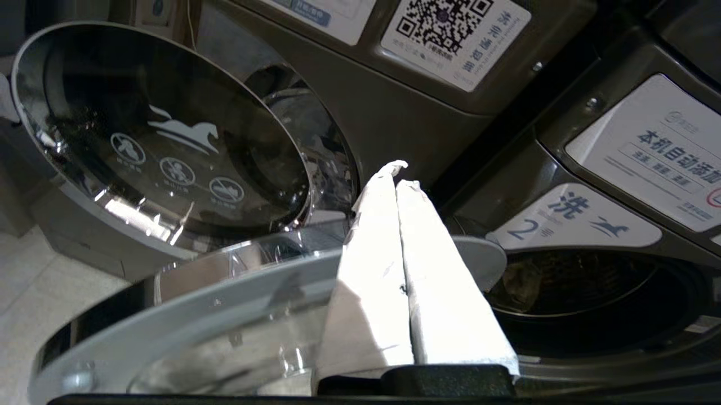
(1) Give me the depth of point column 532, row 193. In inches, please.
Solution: About 16.7 in
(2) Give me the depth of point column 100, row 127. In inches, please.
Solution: About 19.2 in
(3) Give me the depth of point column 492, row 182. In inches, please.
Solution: About 17.8 in
